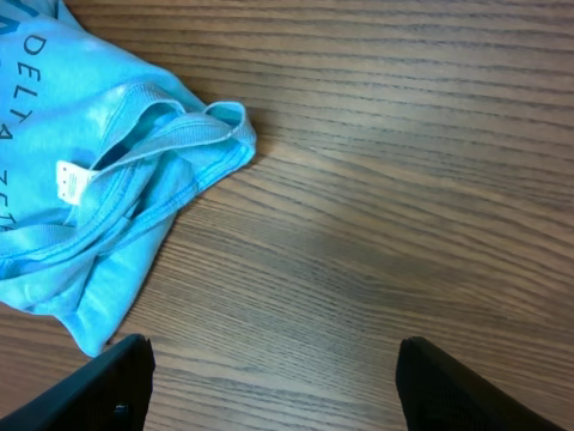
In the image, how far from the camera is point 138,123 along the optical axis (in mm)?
234

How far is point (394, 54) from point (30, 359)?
0.37m

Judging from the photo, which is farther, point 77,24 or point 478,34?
point 77,24

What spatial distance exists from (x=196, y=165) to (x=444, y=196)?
0.16m

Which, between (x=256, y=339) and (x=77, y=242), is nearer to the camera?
(x=77, y=242)

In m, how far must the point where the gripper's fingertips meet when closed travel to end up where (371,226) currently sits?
0.17

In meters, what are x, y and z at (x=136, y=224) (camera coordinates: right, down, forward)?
(-0.101, 0.006, 0.258)

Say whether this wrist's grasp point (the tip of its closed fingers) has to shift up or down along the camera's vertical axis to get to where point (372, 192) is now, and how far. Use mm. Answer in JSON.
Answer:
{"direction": "up", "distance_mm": 49}

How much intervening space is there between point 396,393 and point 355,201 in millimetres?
135

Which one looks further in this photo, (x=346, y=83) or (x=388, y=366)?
(x=388, y=366)

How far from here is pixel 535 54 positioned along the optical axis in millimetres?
225

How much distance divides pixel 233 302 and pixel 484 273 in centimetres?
16.8

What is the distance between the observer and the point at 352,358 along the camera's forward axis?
0.27 metres

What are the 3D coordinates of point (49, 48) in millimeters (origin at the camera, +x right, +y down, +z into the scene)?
(-144, -101, 228)

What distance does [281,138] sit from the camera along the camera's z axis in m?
0.26

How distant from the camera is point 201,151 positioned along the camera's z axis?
250mm

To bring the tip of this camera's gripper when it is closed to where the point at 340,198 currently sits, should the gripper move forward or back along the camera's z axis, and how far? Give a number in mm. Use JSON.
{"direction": "forward", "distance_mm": 161}

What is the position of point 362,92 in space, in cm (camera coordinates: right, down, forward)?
(4.8, -7.7, 24.5)

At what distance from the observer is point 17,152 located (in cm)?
23.9

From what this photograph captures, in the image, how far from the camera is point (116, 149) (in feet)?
0.78

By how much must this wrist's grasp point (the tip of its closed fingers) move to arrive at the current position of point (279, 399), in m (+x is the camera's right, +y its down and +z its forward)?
(-0.002, 0.100, 0.189)

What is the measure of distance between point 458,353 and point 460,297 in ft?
0.13

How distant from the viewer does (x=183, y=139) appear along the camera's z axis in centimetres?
22.6

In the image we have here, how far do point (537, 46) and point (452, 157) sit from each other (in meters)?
0.08

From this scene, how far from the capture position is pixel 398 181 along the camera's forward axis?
0.25 meters
